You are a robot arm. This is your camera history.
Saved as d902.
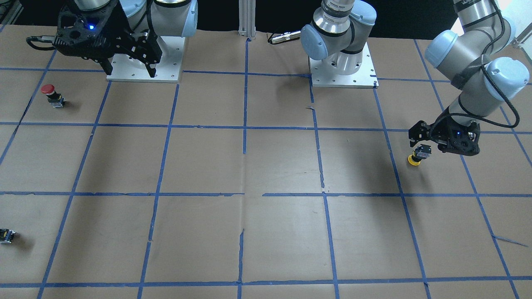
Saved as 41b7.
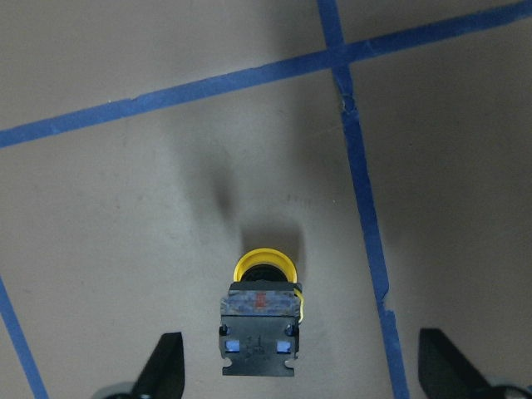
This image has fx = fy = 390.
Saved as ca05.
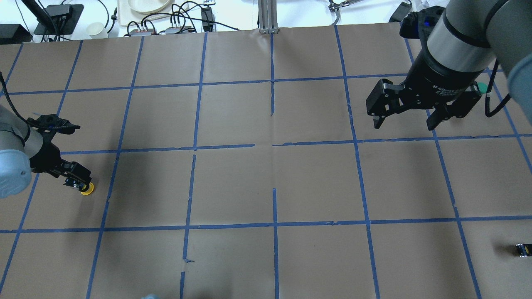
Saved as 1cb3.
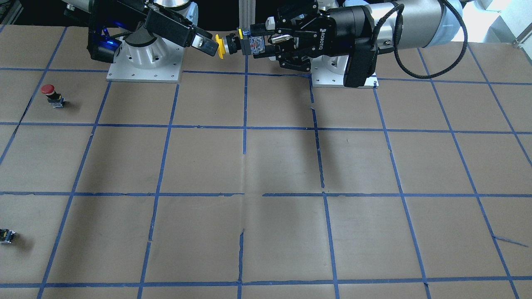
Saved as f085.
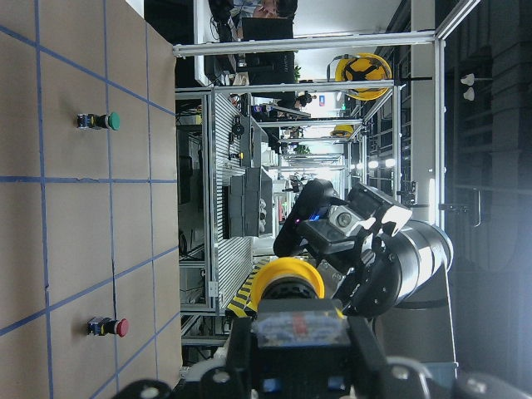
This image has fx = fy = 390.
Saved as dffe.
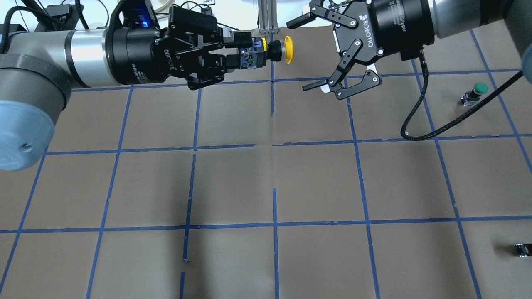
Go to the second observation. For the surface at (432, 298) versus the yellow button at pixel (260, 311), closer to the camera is the yellow button at pixel (260, 311).
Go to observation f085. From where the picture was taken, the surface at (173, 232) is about 136.6 centimeters away.
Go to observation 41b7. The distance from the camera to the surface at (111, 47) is 21.6 centimeters.
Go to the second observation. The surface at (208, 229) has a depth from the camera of 23.7 centimeters.
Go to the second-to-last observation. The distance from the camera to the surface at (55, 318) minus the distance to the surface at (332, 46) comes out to -60.5 centimeters.
